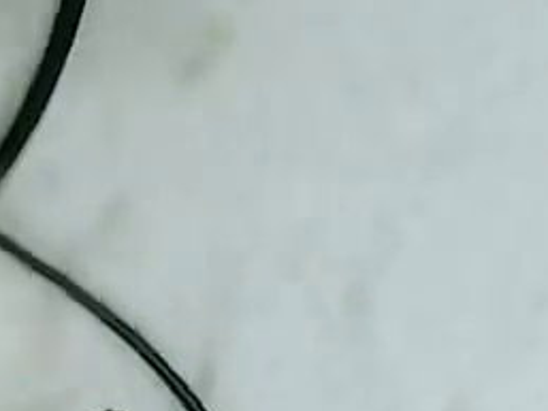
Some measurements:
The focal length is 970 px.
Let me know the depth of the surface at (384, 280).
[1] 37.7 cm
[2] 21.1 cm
2
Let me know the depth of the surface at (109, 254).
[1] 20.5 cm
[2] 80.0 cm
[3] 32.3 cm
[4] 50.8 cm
1
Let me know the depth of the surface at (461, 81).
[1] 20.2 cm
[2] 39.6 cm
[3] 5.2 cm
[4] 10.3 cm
1
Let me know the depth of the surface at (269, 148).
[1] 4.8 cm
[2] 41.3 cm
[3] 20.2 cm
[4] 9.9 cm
3
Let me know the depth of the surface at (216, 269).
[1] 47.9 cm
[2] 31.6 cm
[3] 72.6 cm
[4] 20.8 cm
4
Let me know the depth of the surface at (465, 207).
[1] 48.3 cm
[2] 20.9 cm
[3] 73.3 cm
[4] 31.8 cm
2
